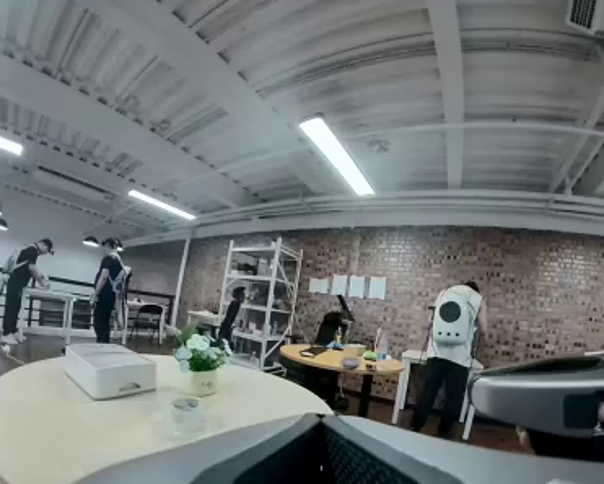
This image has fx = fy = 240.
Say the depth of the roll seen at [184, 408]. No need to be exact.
Approx. 0.5 meters
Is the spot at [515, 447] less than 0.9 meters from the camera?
No
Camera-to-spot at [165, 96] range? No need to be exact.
Approx. 2.3 meters
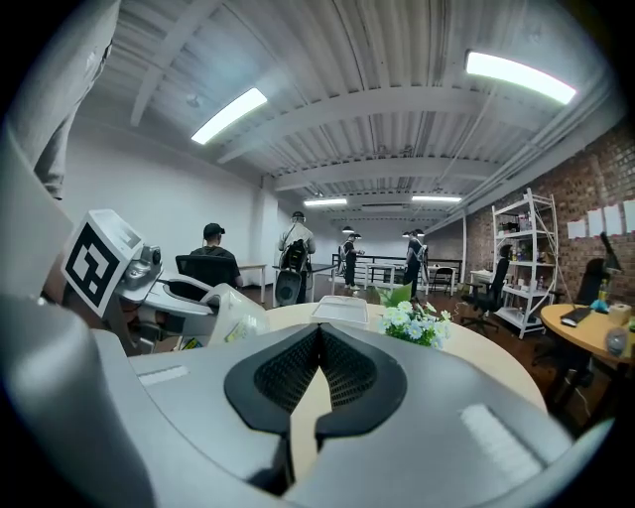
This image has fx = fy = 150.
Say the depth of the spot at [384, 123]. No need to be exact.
Approx. 1.7 meters
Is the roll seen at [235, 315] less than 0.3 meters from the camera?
Yes
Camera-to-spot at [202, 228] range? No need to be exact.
Approx. 2.4 meters
